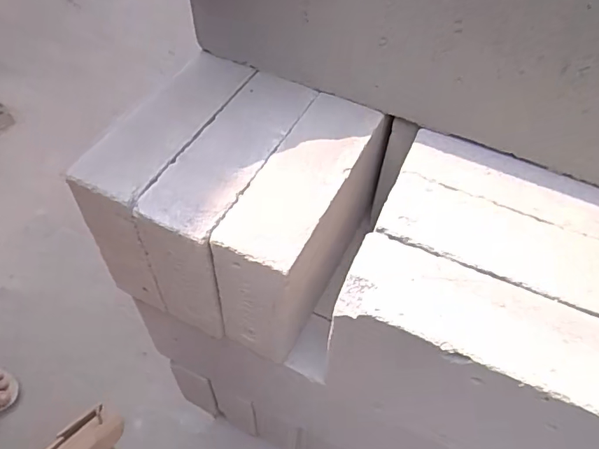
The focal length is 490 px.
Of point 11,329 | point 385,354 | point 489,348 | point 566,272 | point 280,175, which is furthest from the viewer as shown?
point 11,329

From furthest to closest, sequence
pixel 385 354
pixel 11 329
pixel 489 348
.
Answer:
pixel 11 329 > pixel 385 354 > pixel 489 348

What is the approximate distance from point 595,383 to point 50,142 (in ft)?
5.080

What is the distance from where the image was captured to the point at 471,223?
0.424 m

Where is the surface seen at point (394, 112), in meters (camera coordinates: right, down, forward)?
(0.096, -0.113, 0.499)

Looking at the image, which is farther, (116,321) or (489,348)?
(116,321)

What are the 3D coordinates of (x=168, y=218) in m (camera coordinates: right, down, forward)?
(-0.111, -0.005, 0.417)

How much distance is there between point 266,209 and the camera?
0.425m

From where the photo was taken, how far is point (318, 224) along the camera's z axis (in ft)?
1.370

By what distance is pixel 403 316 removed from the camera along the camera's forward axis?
0.369 m

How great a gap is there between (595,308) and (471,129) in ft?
0.632

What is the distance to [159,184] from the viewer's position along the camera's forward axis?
44.0 centimetres

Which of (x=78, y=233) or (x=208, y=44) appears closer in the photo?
(x=208, y=44)

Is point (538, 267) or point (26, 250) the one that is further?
point (26, 250)

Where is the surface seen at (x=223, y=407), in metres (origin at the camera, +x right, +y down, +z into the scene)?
(-0.128, 0.309, 0.831)

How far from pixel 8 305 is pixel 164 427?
1.796 ft

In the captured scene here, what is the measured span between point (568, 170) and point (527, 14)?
0.152 meters

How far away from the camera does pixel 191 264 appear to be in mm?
448

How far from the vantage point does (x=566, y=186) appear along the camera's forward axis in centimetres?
45.0

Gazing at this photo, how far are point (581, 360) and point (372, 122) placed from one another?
0.277 metres

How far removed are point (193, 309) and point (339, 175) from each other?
218 millimetres

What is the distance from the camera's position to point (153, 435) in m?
1.111

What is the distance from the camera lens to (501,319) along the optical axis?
369 mm
